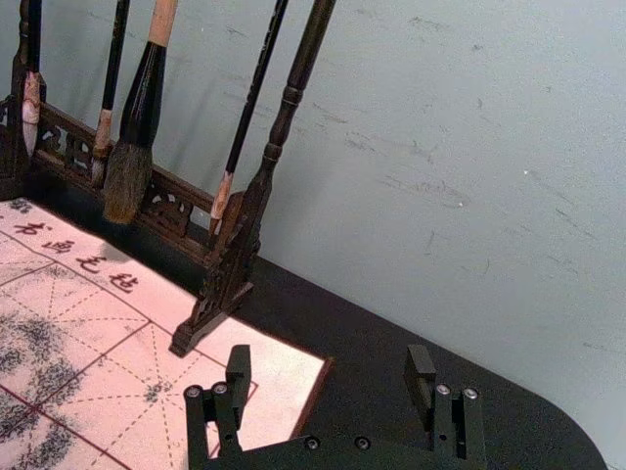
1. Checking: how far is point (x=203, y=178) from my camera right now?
I'd say 0.451 m.
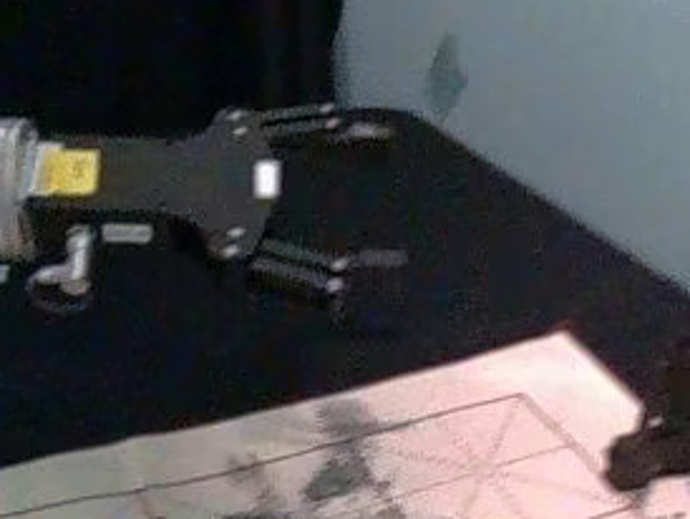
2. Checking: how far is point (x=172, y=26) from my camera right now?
I'd say 1.037 m.
